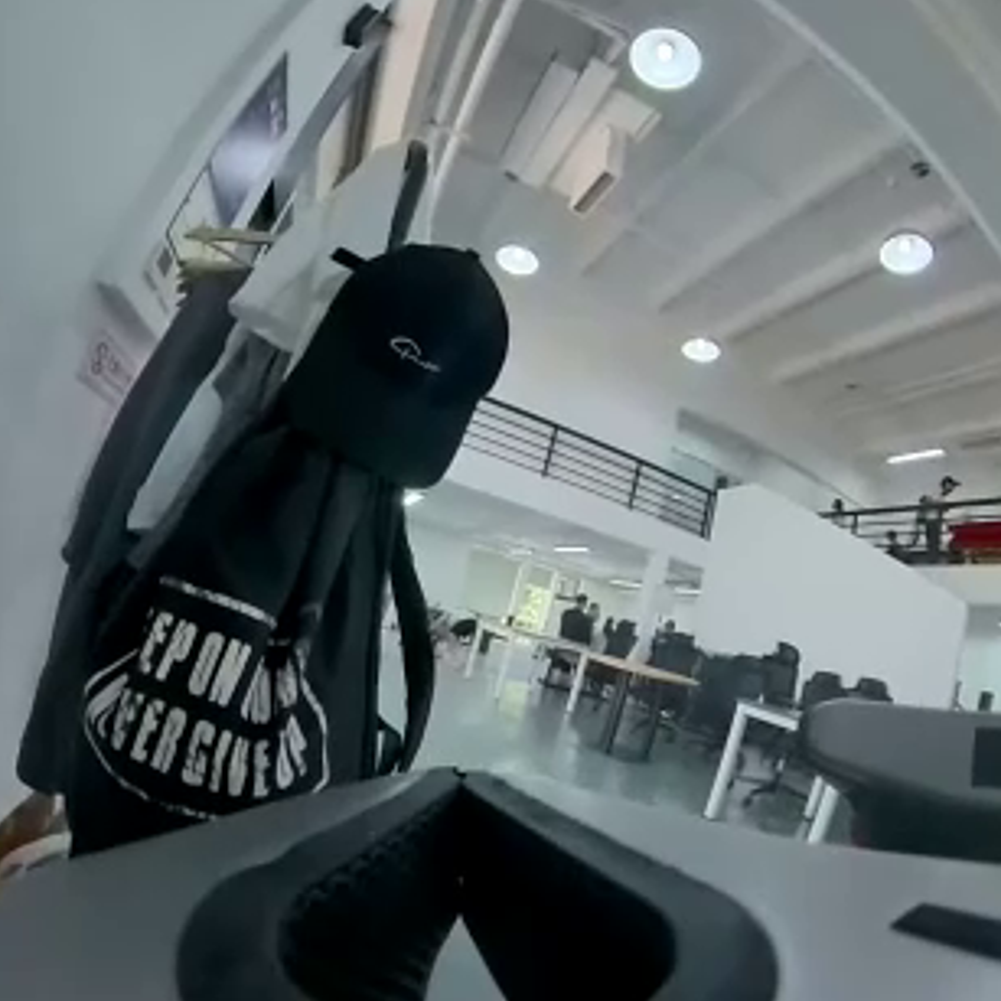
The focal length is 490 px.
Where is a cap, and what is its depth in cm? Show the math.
Location: (405, 353)
Edge pixels: (327, 311), (485, 396)
Apparent span = √((485 − 327)² + (396 − 311)²) = 179 px
Real span ≈ 16.2 cm
Distance from the camera = focal length × real span ÷ apparent span = 490 × 16.2 ÷ 179 = 44.3 cm
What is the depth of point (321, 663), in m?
0.318
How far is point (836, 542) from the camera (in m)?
5.230
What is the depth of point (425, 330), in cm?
40.4
